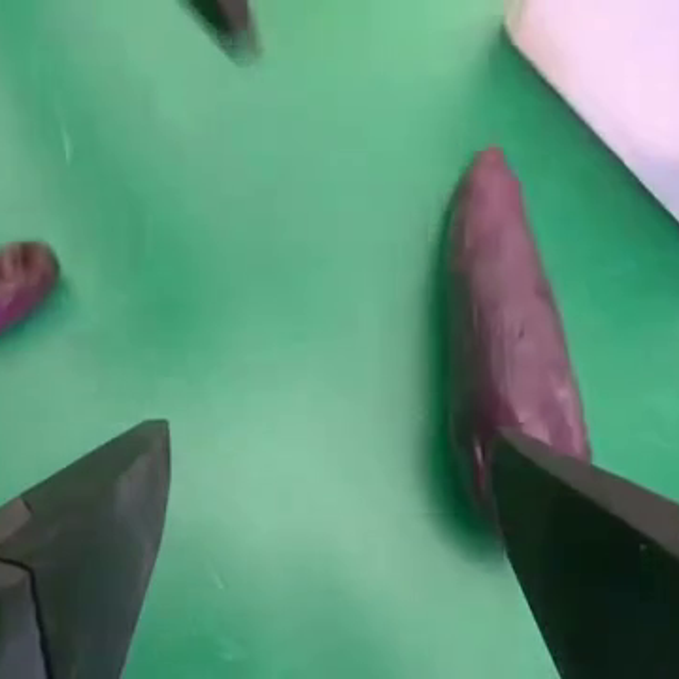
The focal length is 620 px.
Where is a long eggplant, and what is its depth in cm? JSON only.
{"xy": [510, 361], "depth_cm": 18.6}
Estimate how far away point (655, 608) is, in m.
0.068
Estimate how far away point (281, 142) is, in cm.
26.3
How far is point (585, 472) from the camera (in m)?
0.087
